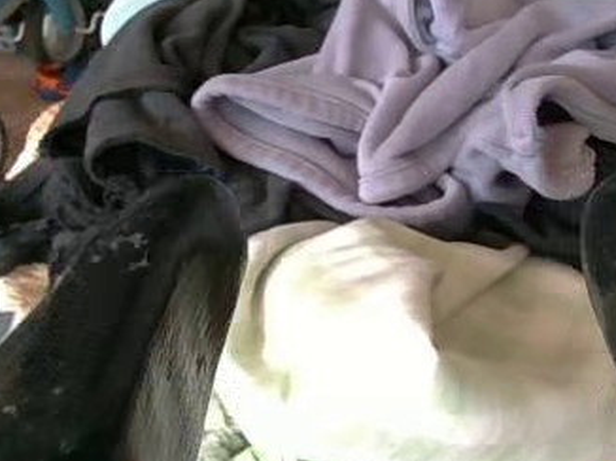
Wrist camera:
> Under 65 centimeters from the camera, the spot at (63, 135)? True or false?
true
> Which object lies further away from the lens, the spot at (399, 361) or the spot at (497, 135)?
the spot at (497, 135)
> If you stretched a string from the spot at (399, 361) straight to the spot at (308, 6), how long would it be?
around 24.6 centimeters
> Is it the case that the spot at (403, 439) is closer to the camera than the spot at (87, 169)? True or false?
true
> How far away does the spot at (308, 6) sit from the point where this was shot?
around 39.2 centimeters
